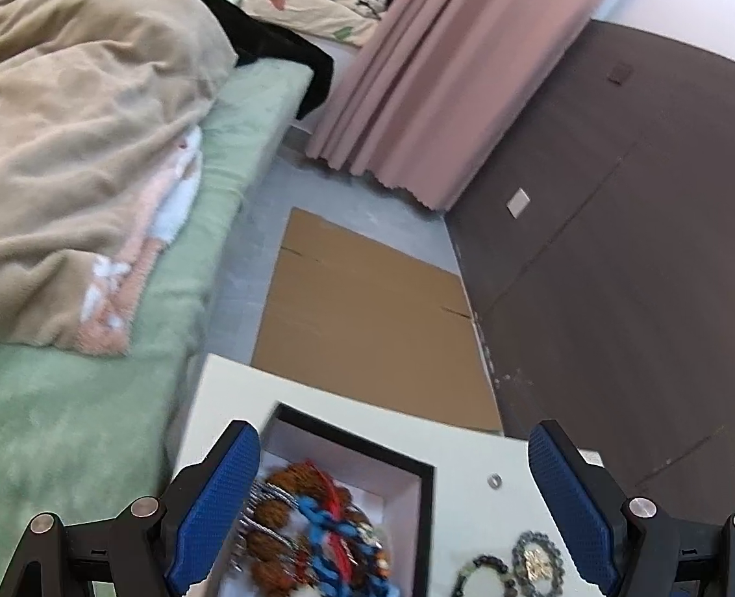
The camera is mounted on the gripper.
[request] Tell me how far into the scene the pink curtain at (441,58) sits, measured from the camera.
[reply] Approx. 128.0 centimetres.
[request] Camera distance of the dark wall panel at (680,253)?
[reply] Approx. 67.8 centimetres.
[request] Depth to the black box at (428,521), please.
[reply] Approx. 19.9 centimetres.
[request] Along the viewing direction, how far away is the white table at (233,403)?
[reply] Approx. 25.6 centimetres.
